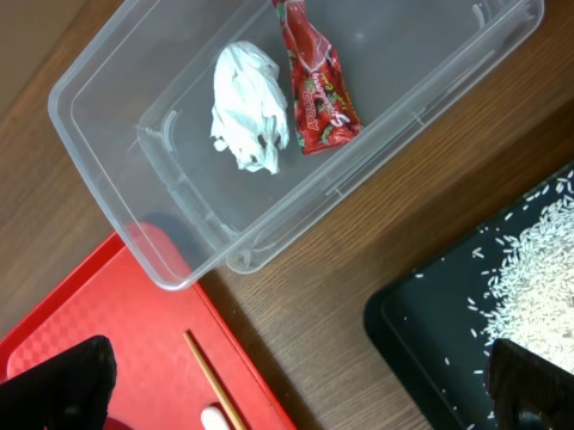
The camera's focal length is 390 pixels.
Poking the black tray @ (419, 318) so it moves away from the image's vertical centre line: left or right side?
Left
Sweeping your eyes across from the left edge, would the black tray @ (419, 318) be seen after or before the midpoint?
After
